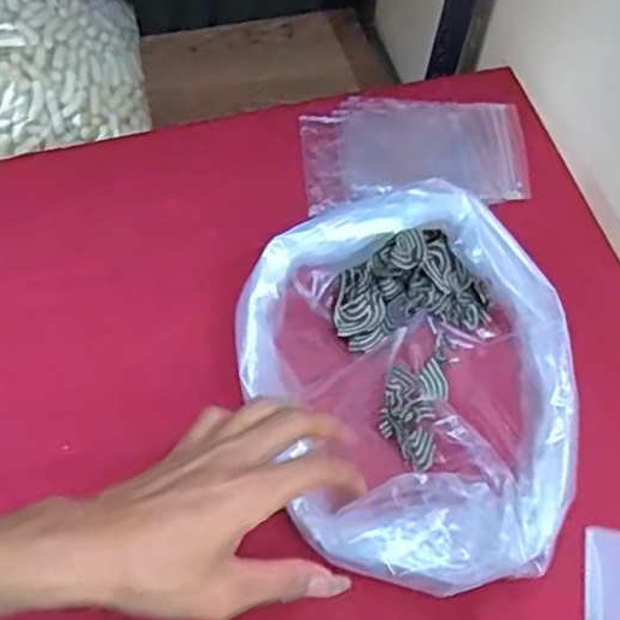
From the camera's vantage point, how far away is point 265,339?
0.490 metres

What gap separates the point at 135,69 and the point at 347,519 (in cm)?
56.9

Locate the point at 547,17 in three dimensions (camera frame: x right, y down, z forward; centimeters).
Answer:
(21.9, -27.0, 67.6)

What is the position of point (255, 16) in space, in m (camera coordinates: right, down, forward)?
(-0.075, -0.404, 1.019)

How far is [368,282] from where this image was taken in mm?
551

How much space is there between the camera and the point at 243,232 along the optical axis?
0.573 meters

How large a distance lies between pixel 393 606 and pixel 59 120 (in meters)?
0.543

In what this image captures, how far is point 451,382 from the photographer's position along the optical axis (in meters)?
0.539

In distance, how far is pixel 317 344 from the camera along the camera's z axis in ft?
1.751

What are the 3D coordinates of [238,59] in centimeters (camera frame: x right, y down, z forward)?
(-9.4, -32.8, 97.3)

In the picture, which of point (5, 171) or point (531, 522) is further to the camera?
point (5, 171)

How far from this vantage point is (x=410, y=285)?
553 mm

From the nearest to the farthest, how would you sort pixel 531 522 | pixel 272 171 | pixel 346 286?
pixel 531 522
pixel 346 286
pixel 272 171

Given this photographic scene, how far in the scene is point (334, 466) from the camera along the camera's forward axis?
0.402 metres

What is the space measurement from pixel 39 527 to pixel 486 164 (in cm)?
45.0

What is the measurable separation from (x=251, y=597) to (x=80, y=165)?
1.288 ft

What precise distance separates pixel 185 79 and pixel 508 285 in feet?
1.892

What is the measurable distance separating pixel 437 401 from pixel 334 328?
0.295ft

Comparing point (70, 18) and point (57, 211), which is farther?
point (70, 18)

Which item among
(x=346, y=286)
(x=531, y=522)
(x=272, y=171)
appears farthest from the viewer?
(x=272, y=171)

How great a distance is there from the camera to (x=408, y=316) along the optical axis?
21.56 inches

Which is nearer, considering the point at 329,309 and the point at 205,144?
the point at 329,309

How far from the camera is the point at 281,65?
978 millimetres
